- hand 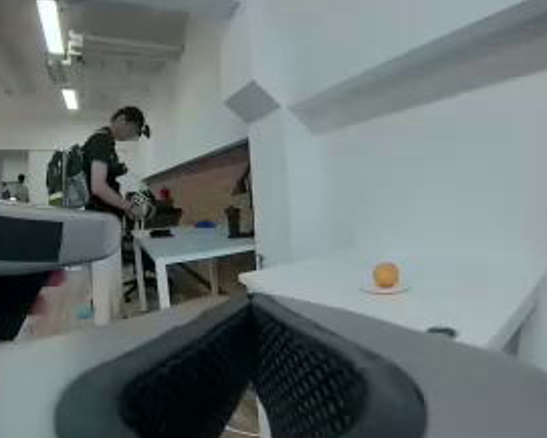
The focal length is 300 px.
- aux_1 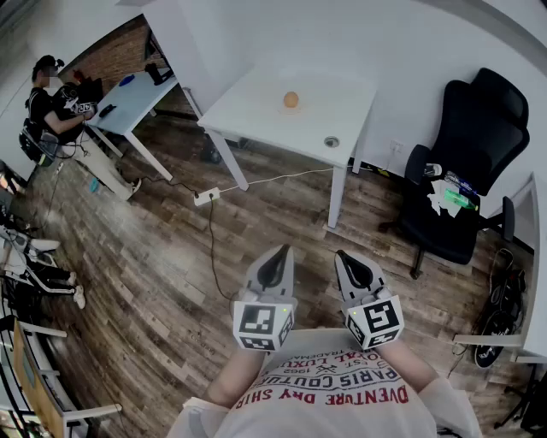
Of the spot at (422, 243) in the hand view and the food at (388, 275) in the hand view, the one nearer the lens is the food at (388, 275) in the hand view.
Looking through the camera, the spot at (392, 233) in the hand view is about 1.26 m away.
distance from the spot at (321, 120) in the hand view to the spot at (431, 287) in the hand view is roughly 1.01 m
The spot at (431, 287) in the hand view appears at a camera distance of 0.84 m.
